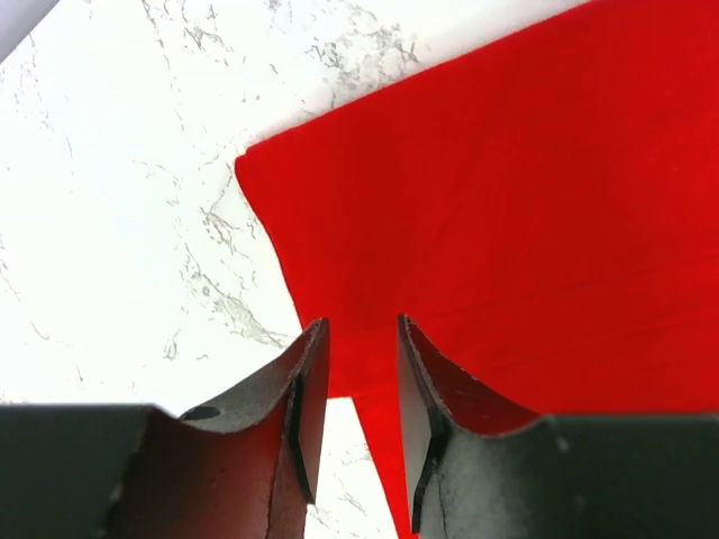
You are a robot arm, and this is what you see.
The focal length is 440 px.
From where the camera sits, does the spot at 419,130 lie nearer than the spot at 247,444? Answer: No
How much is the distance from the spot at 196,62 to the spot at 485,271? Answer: 14.2 cm
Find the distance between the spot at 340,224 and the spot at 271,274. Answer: 4.3 cm
